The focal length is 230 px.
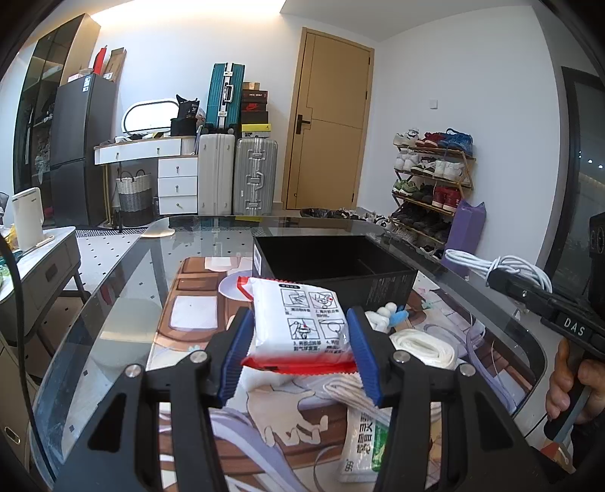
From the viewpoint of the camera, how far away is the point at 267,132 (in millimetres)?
1806

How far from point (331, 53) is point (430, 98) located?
4.087 feet

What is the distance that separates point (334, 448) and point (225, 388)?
12.5 cm

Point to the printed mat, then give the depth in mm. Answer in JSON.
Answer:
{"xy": [189, 314], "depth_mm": 244}

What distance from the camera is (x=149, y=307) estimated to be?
0.241 m

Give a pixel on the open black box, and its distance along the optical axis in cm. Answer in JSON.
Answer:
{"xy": [337, 261], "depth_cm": 35.1}

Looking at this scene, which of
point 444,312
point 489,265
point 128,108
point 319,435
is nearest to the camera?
point 319,435

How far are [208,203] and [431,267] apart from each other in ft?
5.801

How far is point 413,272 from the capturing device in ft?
0.847

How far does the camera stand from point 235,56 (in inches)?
64.60

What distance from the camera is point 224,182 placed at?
5.824ft

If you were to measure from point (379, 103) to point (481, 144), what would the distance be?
1.407 metres

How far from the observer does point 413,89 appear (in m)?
1.665

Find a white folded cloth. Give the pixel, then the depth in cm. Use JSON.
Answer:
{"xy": [424, 348], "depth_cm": 19.5}

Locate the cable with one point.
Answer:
(503, 267)

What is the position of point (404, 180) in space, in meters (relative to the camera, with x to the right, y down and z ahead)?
(0.875, -0.601, 1.768)

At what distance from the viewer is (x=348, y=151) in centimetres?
250.7

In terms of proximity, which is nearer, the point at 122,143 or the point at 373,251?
the point at 373,251

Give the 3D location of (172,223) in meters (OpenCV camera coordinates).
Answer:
(-0.336, -0.073, 0.539)

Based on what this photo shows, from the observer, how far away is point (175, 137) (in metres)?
1.489

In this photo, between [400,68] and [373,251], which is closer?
[373,251]
